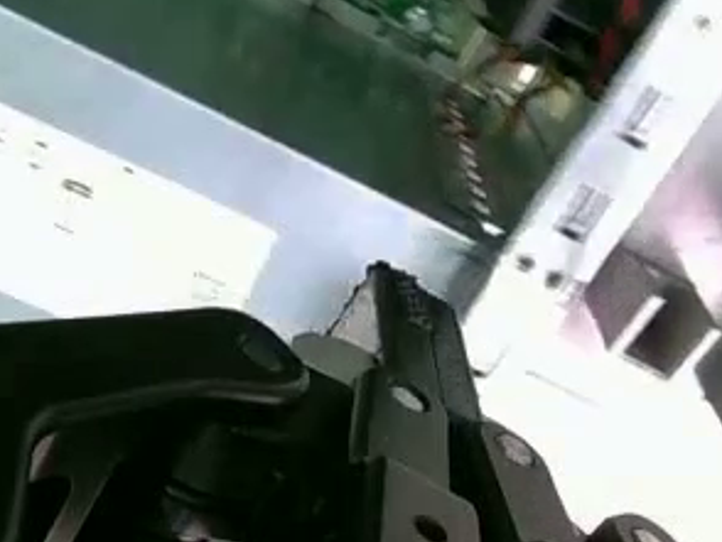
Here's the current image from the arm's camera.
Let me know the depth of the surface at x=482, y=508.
about 0.116 metres
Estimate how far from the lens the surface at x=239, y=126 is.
about 0.210 metres
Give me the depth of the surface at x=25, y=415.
about 0.088 metres
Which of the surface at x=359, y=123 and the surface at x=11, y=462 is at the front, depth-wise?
the surface at x=11, y=462
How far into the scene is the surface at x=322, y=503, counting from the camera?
about 0.108 metres
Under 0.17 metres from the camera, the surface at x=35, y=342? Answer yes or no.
yes
